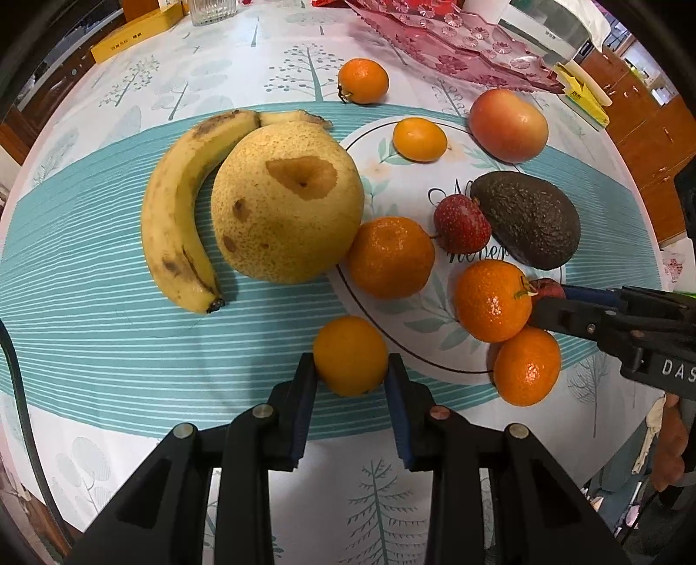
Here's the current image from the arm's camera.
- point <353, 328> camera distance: 111 mm.
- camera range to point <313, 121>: 149 mm.
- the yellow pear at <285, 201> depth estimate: 88 mm.
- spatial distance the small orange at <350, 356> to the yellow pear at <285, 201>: 64 mm.
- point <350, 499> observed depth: 115 mm.
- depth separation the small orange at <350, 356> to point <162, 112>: 48 mm.
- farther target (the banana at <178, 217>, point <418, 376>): Point <418, 376>.
